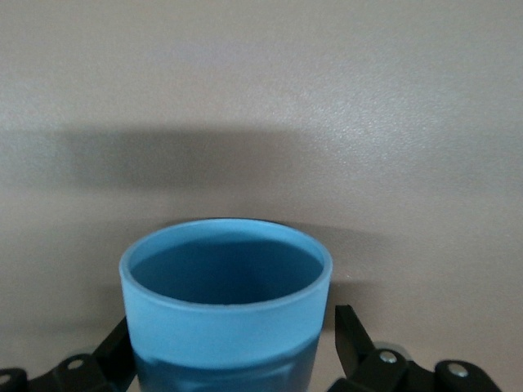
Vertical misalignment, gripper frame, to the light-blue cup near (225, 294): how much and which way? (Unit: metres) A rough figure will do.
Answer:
Up by 0.01 meters
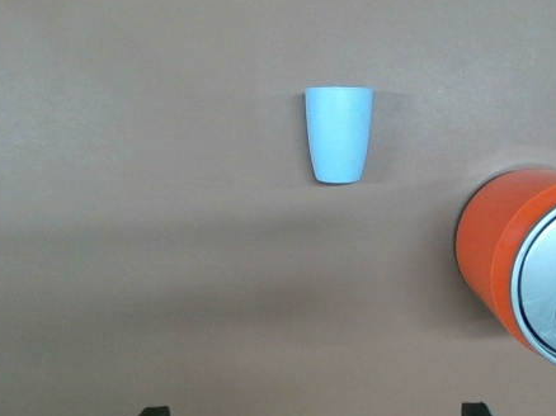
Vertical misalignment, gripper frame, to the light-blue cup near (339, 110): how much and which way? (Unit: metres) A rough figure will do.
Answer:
Up by 0.15 meters
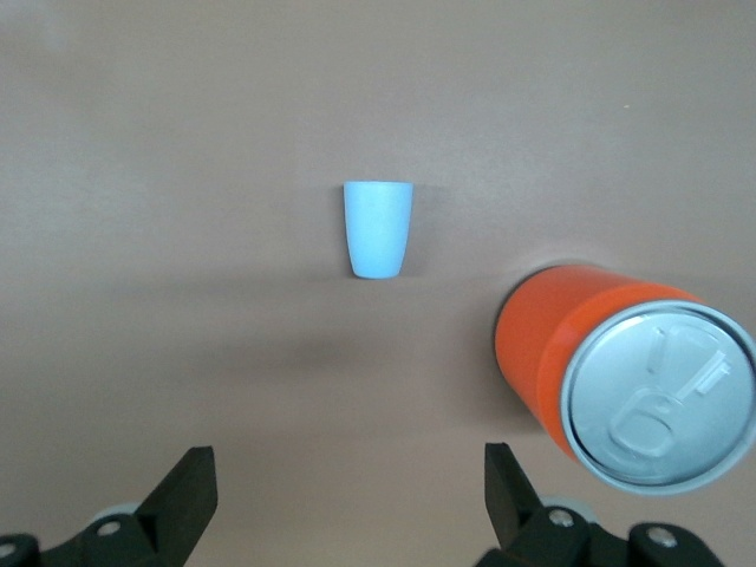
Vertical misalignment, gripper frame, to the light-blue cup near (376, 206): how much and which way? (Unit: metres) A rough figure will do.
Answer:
Up by 0.10 meters
